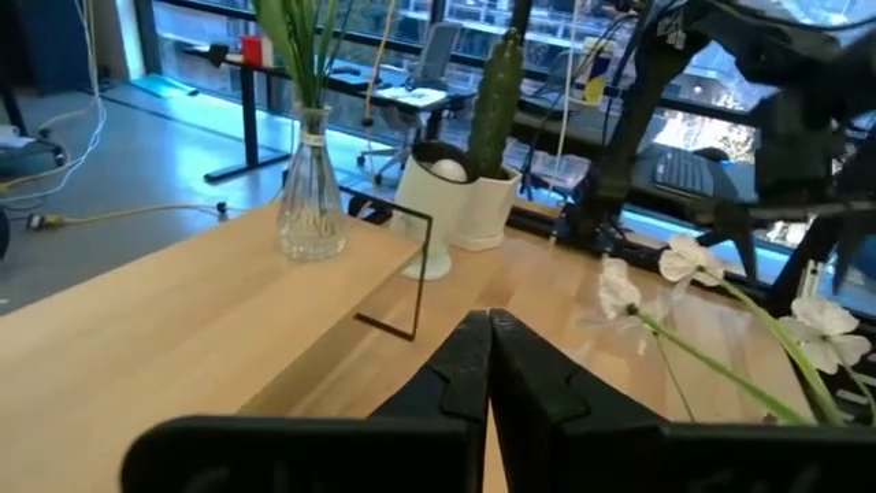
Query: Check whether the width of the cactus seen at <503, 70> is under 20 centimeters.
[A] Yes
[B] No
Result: A
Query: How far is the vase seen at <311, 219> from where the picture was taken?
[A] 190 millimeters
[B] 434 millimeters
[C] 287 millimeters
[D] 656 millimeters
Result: B
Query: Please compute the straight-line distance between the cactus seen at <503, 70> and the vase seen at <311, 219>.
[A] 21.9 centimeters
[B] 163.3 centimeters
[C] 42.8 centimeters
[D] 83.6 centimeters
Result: C
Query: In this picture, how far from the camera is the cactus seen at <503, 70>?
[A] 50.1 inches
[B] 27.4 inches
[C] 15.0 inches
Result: B
